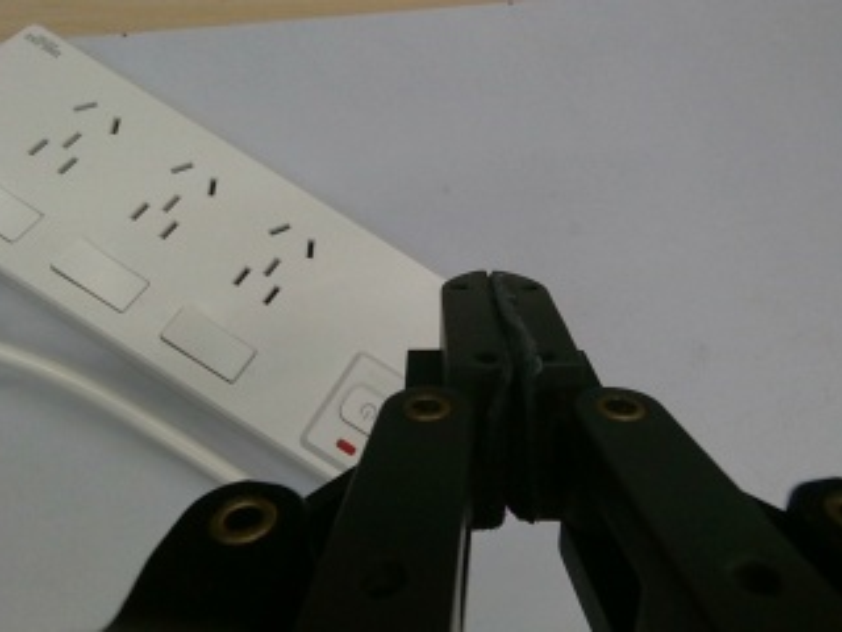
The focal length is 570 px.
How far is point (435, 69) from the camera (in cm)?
29.0
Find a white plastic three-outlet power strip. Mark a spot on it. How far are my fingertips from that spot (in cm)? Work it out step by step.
Where the fingertips would meet: at (498, 354), depth ≈ 11.4 cm
White plastic three-outlet power strip: at (56, 172), depth ≈ 20.2 cm
Ahead = object depth - fingertip depth = 20.2 - 11.4 = 8.8 cm
Right of the fingertips ≈ -15.0 cm
Down from the fingertips ≈ -5.9 cm
Total distance = sqrt(ahead^2 + right^2 + down^2) = sqrt(8.8^2 + (-15.0)^2 + (-5.9)^2) = 18.4 cm
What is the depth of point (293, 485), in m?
0.202
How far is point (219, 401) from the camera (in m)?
0.187
